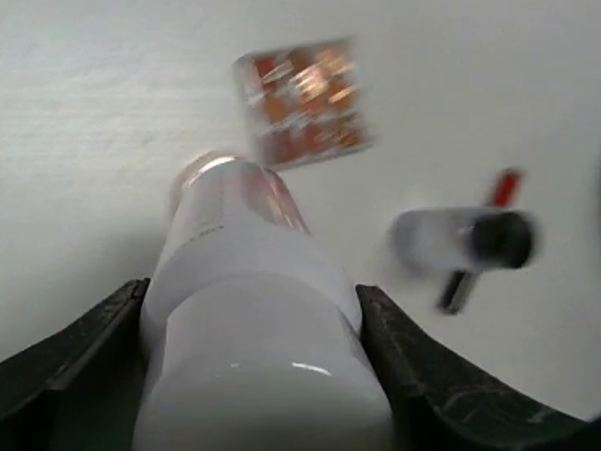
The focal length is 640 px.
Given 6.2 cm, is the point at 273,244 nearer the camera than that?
No
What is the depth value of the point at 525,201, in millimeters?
443 mm
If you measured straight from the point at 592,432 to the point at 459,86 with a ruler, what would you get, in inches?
15.9 in
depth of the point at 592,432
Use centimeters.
4.2 cm
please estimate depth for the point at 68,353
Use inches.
3.9 in
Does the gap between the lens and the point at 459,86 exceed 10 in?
Yes
